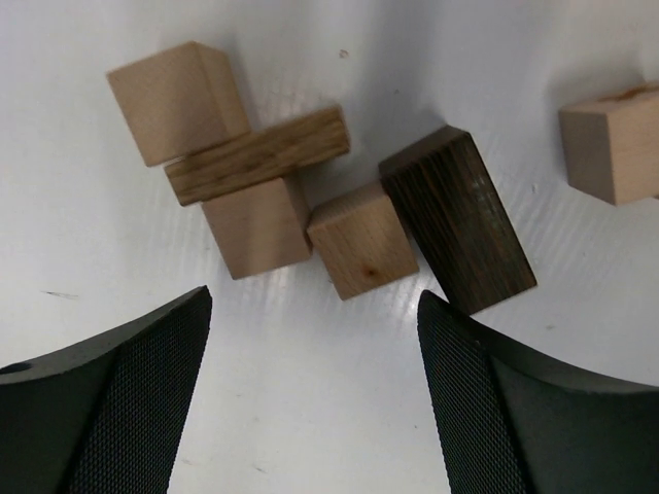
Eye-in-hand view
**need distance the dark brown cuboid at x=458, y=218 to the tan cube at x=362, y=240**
1.2 in

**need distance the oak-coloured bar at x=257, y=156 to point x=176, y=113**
1.1 in

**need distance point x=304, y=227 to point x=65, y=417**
3.4 in

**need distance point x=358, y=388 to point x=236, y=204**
4.4 in

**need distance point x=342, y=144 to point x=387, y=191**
0.8 in

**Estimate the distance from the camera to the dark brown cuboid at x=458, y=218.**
5.1 in

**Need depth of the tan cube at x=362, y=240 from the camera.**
5.2 in

